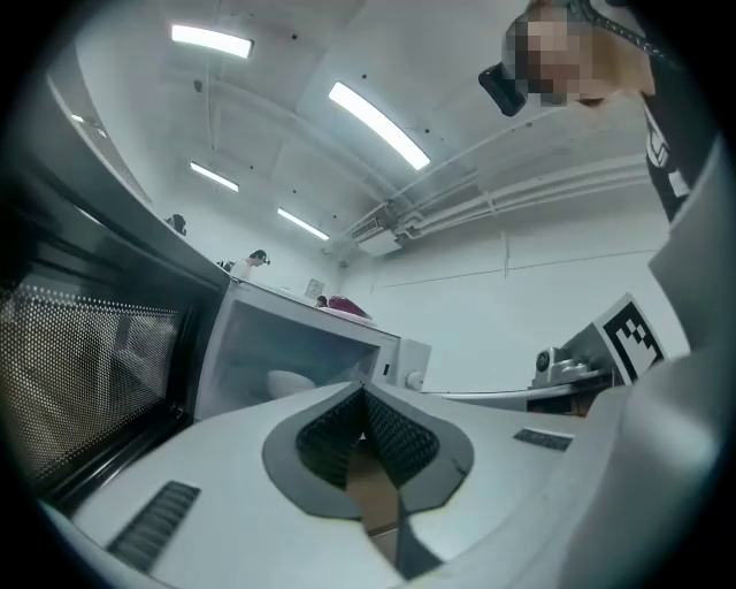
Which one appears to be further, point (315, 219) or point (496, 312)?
point (315, 219)

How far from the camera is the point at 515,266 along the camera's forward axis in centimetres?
164.3

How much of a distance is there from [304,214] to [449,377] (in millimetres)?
4271

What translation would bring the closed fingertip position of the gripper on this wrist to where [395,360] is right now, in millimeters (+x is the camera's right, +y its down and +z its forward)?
(47, 82, 242)

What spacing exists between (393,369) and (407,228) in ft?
9.025

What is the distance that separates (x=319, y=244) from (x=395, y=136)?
11.542 ft

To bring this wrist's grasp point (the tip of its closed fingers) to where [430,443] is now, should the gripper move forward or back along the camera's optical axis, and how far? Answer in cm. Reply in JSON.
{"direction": "back", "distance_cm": 5.9}

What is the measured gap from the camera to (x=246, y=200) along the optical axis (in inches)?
134.79

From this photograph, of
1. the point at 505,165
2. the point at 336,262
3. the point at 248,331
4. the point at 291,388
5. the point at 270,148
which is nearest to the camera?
the point at 248,331

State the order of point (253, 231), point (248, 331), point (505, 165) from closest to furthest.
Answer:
point (248, 331) < point (505, 165) < point (253, 231)

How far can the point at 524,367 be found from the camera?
120.7 centimetres

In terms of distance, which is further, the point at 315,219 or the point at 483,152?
the point at 315,219

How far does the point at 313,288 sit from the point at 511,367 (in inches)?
169.81

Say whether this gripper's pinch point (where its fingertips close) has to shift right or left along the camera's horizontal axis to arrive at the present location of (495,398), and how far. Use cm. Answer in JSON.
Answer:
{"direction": "right", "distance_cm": 6.2}

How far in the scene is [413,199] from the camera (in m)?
2.723

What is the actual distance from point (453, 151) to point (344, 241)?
9.736 ft

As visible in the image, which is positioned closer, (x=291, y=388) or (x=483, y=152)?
(x=291, y=388)

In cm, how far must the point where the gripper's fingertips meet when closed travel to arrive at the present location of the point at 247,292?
23.3

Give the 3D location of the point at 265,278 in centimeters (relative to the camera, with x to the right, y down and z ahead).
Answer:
(-245.9, -41.8, 375.3)

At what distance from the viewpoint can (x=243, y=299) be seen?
0.227 metres

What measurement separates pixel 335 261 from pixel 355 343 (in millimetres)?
4749

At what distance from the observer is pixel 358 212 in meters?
3.359

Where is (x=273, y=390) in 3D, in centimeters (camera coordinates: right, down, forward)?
(-17.2, 16.9, 26.7)

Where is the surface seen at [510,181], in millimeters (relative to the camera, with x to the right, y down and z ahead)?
(1987, -1631, 1780)

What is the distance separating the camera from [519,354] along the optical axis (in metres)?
1.298

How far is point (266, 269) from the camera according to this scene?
3766 mm

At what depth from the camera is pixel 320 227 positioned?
4089 millimetres
